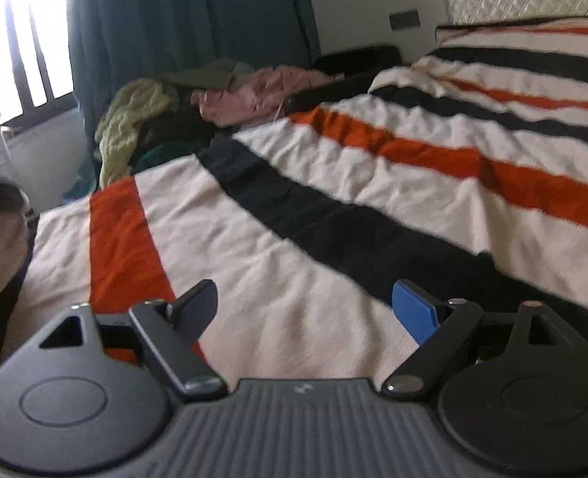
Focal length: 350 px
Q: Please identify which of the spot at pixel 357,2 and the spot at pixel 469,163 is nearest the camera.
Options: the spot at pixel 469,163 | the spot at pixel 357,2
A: the spot at pixel 469,163
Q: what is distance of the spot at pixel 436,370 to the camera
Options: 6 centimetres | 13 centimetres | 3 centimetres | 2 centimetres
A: 6 centimetres
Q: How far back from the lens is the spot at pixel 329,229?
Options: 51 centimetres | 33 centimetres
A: 33 centimetres
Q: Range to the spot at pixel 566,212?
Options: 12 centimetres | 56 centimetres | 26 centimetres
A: 26 centimetres
